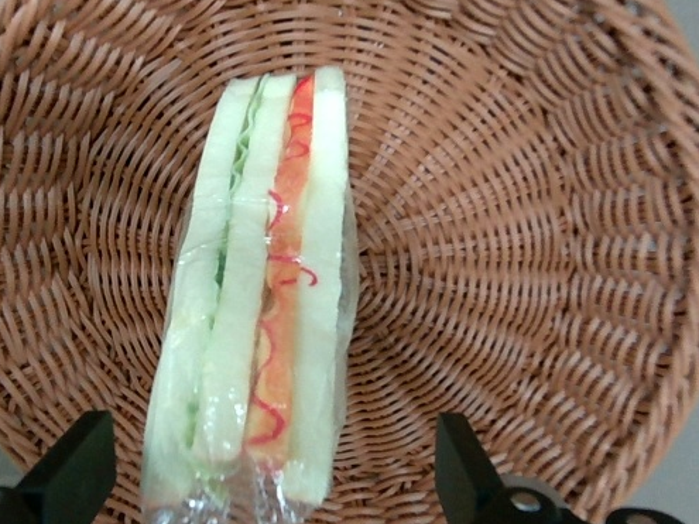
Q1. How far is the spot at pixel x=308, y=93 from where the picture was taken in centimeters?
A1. ~19.0 centimetres

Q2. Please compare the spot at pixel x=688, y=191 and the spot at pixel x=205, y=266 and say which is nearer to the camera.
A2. the spot at pixel x=205, y=266

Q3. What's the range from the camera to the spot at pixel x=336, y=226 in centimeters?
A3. ~16.6 centimetres

